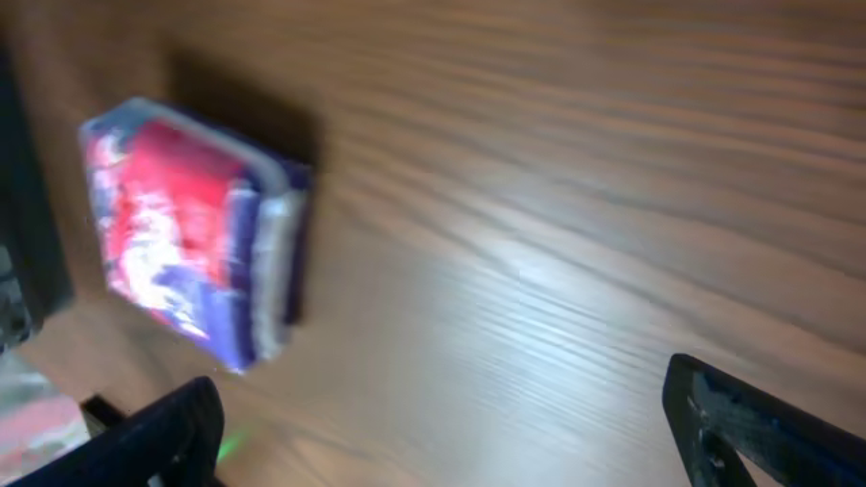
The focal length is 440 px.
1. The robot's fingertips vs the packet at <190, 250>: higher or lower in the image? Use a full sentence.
The robot's fingertips are lower in the image.
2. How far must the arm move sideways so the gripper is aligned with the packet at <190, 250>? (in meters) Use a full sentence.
The sideways correction needed to align the end effector with the packet at <190, 250> is 0.122 meters left.
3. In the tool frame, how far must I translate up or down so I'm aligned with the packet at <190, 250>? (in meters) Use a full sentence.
The up/down offset of the packet at <190, 250> from the tool axis, in the gripper's frame, is 0.025 meters down.
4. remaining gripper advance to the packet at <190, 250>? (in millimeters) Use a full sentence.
Projected onto the approach axis, the distance from the fingertips to the packet at <190, 250> comes to 127 millimeters.
